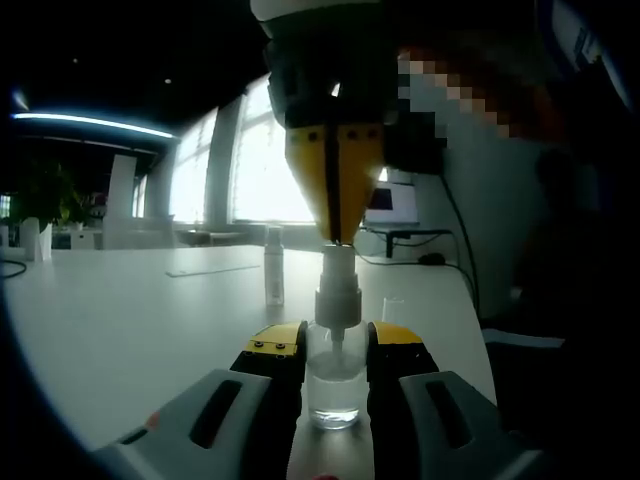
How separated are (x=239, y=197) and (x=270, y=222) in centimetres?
59.0

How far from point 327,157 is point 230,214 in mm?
2408

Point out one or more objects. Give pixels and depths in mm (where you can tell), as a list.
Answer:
- table (130,310)
- upright bottle (335,385): 87 mm

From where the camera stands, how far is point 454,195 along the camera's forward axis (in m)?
1.020

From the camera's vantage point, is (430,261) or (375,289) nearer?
(375,289)

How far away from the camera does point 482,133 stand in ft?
2.937

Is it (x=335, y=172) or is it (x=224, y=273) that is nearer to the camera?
(x=335, y=172)

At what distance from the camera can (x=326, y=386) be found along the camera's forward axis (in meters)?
0.087

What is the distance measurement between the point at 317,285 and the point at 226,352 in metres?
0.284

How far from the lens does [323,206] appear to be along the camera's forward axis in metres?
0.091

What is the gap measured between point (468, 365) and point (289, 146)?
0.213m

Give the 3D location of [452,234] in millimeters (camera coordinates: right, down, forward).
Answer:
(708, 19, 1033)

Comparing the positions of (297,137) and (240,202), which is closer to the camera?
(297,137)

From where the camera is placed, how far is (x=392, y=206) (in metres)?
1.054

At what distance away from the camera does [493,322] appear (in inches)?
10.62

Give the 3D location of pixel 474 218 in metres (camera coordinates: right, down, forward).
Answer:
(0.821, -0.069, 0.962)

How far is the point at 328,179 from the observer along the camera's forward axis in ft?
0.295

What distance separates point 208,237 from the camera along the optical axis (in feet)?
5.359
